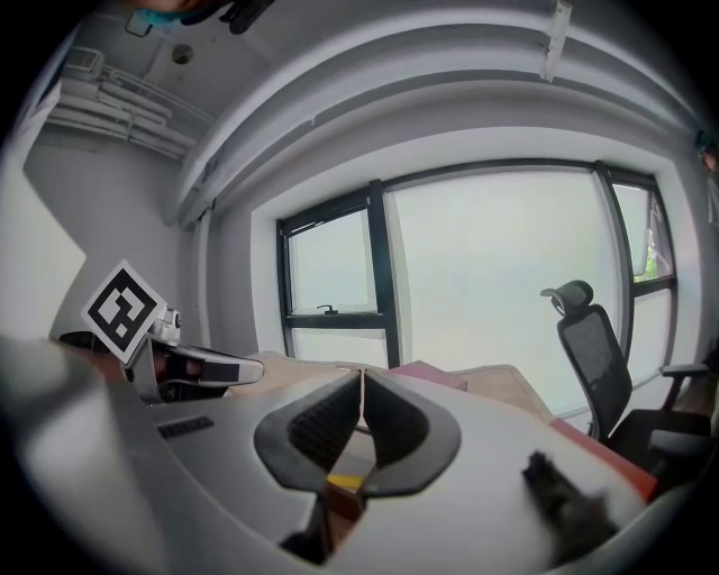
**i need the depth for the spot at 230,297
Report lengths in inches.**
The spot at 230,297 sits about 50.3 inches away.

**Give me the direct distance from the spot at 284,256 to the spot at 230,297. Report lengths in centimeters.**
I get 61.4 centimeters.

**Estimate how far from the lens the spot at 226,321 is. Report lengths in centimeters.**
About 133.1 centimeters from the camera.

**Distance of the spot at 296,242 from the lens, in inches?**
It's roughly 54.2 inches from the lens.

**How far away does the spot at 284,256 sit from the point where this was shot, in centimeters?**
About 137.0 centimeters from the camera.

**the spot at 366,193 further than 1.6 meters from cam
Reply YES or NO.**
NO

